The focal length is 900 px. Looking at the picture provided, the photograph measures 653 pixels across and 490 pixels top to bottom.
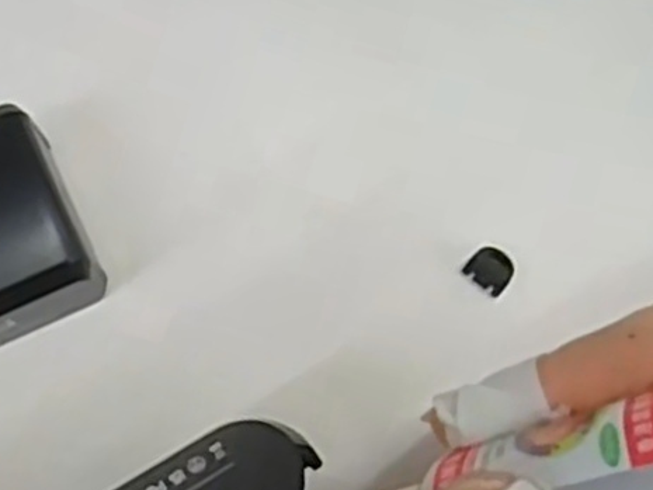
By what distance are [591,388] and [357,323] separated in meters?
0.070

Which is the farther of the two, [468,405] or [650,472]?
[468,405]

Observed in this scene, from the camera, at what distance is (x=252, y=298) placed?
208 mm

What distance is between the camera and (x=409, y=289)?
0.209 metres

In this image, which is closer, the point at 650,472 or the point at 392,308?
the point at 650,472

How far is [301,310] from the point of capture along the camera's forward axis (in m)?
0.207

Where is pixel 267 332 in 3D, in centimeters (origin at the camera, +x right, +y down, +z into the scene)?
(-1.3, 2.0, 20.5)

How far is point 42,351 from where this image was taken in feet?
0.661

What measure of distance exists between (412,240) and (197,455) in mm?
77

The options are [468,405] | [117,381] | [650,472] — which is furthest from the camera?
[117,381]

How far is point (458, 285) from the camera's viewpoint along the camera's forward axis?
209 millimetres

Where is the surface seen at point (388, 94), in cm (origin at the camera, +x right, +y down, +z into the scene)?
(1.5, -3.8, 22.5)

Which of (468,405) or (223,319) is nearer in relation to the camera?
(468,405)

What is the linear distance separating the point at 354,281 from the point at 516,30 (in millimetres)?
80

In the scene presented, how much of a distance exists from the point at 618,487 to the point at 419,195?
0.323 ft

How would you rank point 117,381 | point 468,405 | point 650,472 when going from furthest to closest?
point 117,381 → point 468,405 → point 650,472

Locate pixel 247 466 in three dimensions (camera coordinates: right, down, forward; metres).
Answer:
(-0.014, 0.038, 0.159)

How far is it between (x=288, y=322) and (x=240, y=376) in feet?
0.054

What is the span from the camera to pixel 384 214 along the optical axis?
215mm

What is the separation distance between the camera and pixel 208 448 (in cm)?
16.3

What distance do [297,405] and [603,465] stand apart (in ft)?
0.268

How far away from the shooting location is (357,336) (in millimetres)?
205

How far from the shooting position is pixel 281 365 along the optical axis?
0.202 meters
